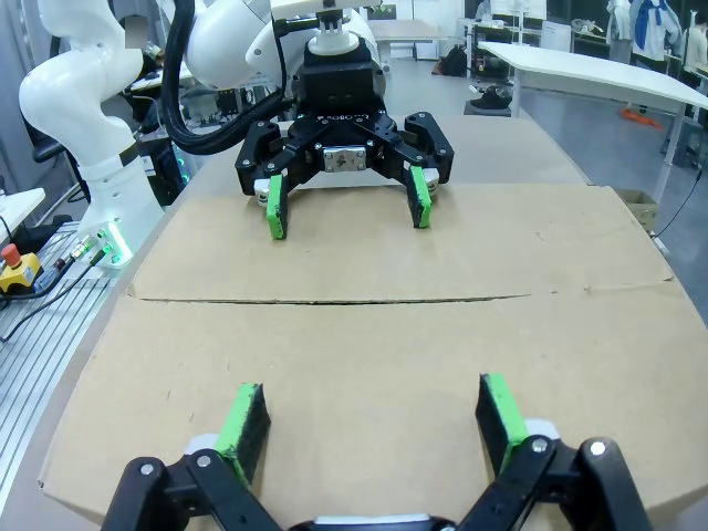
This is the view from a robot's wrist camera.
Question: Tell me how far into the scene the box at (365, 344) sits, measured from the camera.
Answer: Seen from the camera, the box at (365, 344) lies at a depth of 17.0 cm.

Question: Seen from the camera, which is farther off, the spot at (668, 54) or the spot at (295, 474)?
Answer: As for the spot at (668, 54) and the spot at (295, 474), the farther away is the spot at (668, 54).

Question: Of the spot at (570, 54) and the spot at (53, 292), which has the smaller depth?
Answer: Weighing the spot at (570, 54) against the spot at (53, 292) for camera distance, the nearer is the spot at (53, 292).

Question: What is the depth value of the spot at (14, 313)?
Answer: The distance between the lens and the spot at (14, 313) is 57.3 cm.

